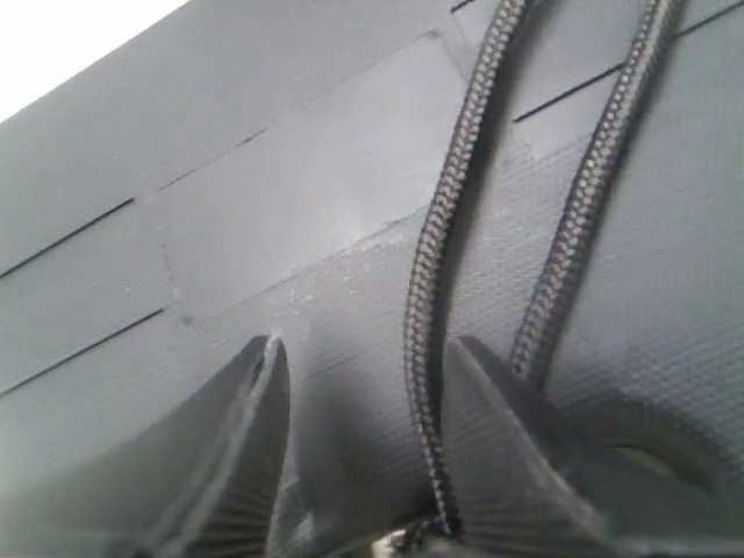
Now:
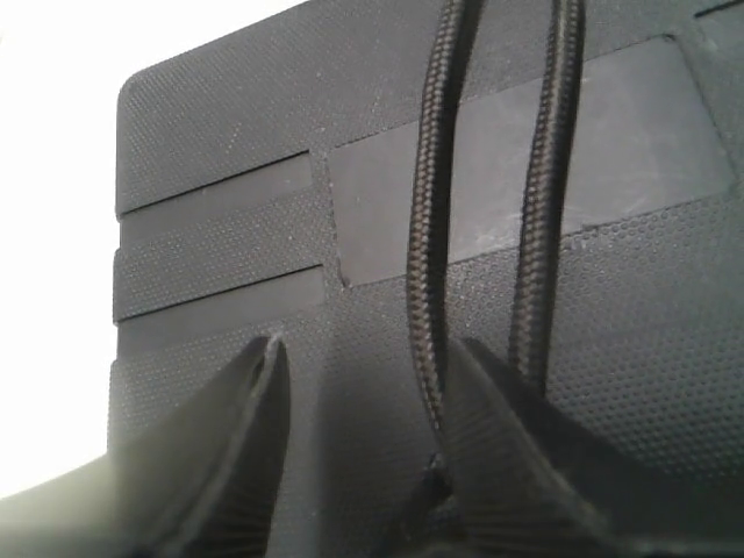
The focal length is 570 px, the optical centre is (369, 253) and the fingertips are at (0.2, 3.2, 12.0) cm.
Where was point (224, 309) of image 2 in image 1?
[75, 374]
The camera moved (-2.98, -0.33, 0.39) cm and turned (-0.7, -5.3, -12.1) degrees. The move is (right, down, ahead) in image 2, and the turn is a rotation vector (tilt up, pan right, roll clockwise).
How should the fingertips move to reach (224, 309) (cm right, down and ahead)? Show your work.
Same point in image 1: (75, 374)
Lens distortion: small
Corrected for the turn = (75, 374) rotated by (0.7, 5.3, 12.1) degrees = (122, 306)
Disparity in x = 122 - 224 = -102 px
Pixels from centre = 122 - 369 = -247 px
Depth = (focal length × move right - pixels from centre × move ahead) / disparity = (570 × (-2.98) - (-247) × 0.39) / (-102) = (-1698.6 - (-96.33)) / (-102) = -1602.27 / (-102) = 15.7 cm
Right of the camera = (x - centre x) × depth / focal length = (224 - 369) × 15.7 / 570 = -4.0 cm
Down from the camera = (y - centre y) × depth / focal length = (309 - 253) × 15.7 / 570 = 1.5 cm
From the fingertips = (right, down, depth) - fingertips = (-4.0, 1.5, 15.7) - (0.2, 3.2, 12.0) = (-4.2, -1.7, 3.7) cm
Is that point where the fingertips would close? no
